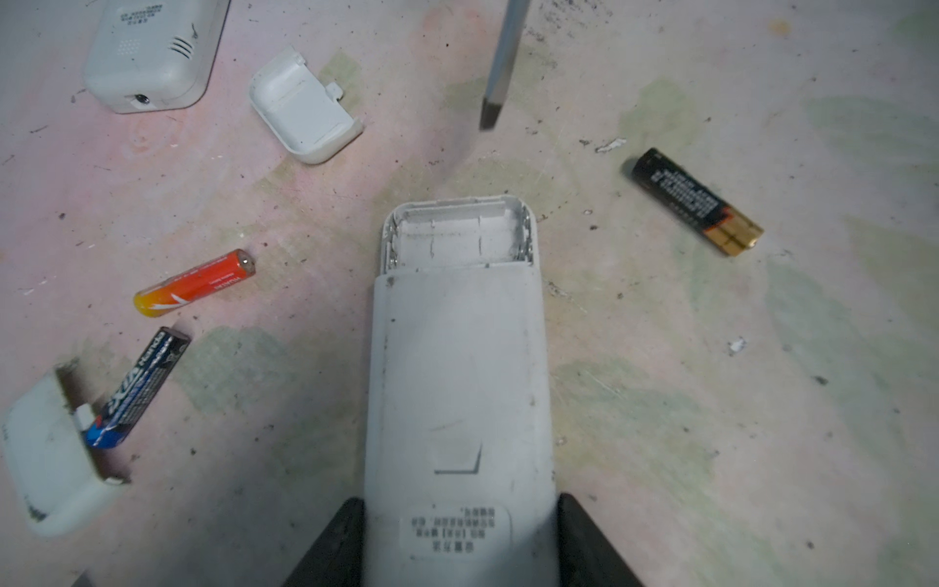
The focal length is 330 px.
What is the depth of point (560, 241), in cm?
11.9
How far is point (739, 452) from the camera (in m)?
0.097
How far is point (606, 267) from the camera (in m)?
0.115
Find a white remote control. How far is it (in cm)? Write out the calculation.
Location: (458, 382)
Edge pixels: (367, 392), (549, 390)
Apparent span = sqrt((549 - 367)^2 + (392 - 390)^2) = 182 px
Actual span: about 5.2 cm
Distance from the camera = focal length * actual span / apparent span = 330 * 5.2 / 182 = 9.4 cm
